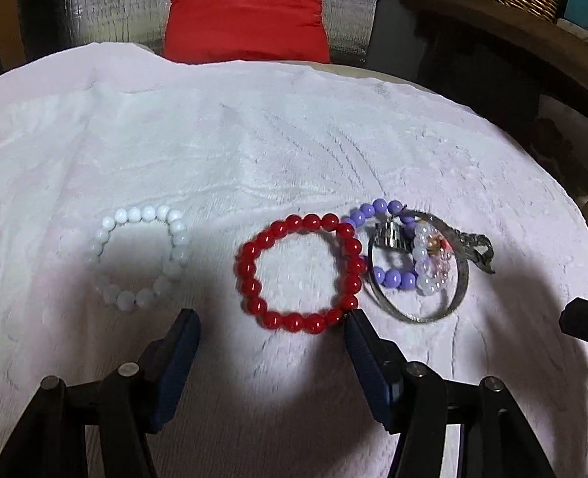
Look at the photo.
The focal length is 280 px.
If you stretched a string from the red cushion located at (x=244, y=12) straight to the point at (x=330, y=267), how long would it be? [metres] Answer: 0.67 m
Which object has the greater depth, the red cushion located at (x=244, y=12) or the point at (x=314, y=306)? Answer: the red cushion located at (x=244, y=12)
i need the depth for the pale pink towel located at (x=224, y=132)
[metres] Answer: 0.23 m
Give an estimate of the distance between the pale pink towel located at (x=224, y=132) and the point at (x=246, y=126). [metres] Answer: 0.02 m
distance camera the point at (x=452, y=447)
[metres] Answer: 0.09 m
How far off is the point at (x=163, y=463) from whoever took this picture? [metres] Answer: 0.08 m
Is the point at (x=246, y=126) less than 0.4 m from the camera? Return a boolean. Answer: true
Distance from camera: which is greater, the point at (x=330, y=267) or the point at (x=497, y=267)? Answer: the point at (x=497, y=267)
